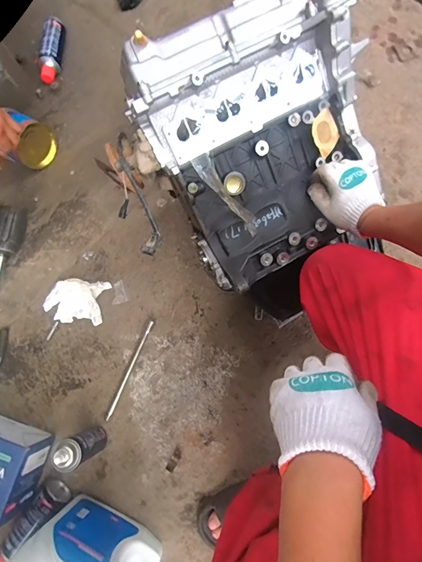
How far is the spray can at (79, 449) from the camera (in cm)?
67.6
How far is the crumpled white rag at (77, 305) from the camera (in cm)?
81.6
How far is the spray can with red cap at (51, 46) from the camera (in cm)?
94.6
